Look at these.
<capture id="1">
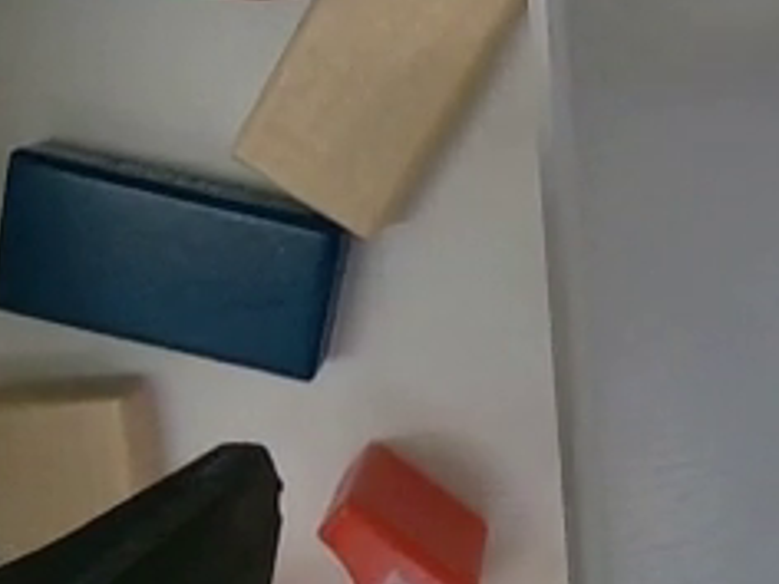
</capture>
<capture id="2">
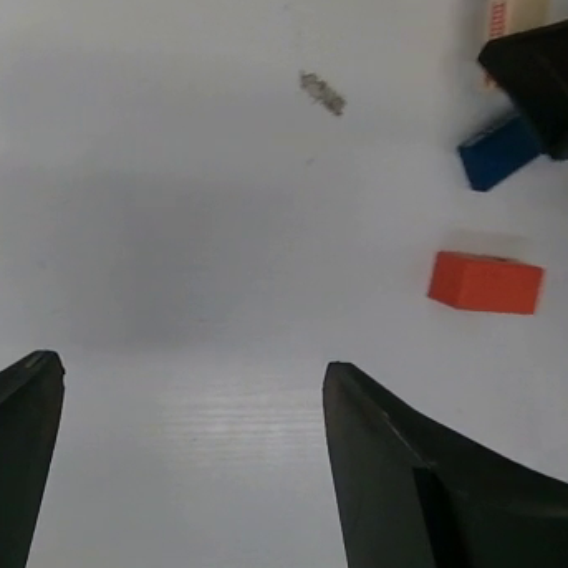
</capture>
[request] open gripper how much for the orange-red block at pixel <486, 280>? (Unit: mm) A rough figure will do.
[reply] 31 millimeters
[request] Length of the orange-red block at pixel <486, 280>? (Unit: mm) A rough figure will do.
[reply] 67 millimeters
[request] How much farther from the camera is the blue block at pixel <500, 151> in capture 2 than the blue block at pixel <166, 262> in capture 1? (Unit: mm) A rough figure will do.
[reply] 144 millimeters
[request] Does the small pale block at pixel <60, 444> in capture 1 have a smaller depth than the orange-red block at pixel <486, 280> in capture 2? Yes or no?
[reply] Yes
